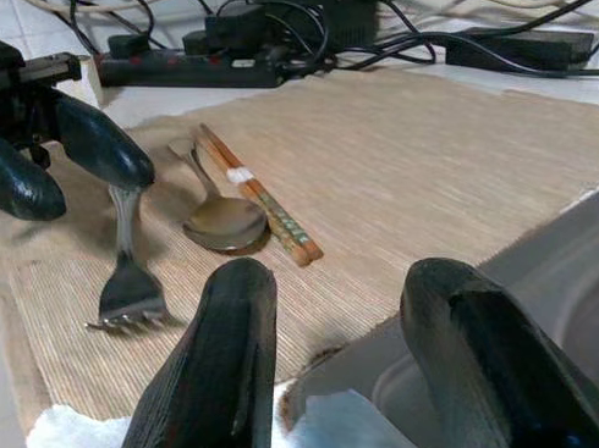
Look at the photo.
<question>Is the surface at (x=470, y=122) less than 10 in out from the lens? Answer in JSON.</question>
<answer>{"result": false}</answer>
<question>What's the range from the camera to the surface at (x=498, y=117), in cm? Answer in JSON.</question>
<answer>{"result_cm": 38.6}</answer>
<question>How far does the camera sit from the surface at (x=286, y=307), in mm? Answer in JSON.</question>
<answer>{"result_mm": 199}</answer>
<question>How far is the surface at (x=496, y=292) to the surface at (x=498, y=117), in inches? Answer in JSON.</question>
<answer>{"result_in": 13.5}</answer>
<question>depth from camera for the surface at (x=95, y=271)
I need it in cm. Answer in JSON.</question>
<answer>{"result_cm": 23.0}</answer>
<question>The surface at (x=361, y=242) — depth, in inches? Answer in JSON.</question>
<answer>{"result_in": 9.4}</answer>
